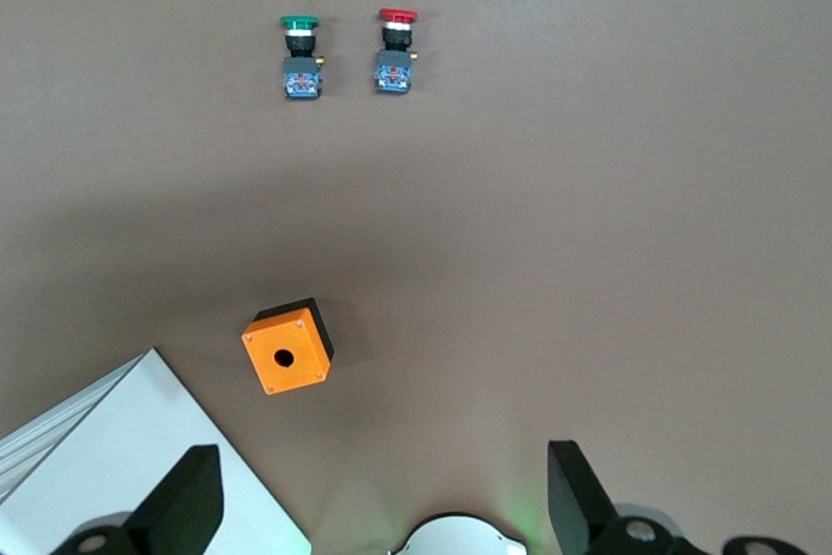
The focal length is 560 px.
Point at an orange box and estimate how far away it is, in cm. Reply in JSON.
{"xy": [286, 340], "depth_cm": 60.3}
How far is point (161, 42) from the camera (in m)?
0.573
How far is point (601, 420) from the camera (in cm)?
69.6
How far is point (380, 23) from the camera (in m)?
0.563
